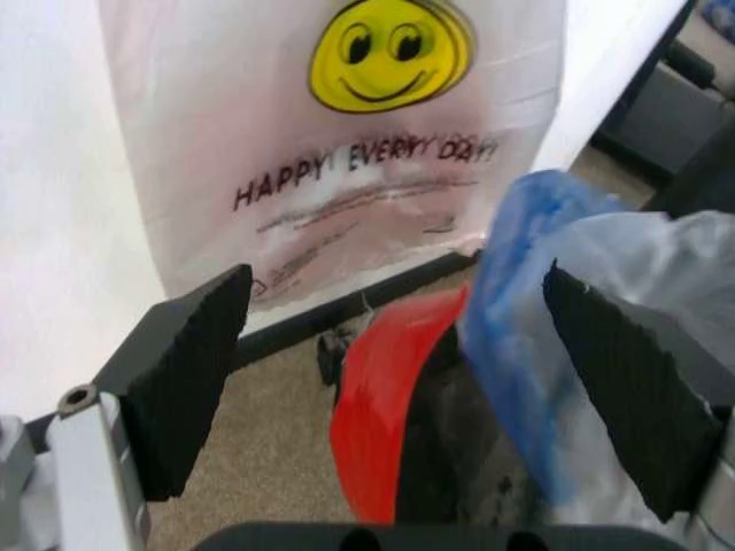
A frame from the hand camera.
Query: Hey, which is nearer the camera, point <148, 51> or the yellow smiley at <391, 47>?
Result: Looks like point <148, 51>.
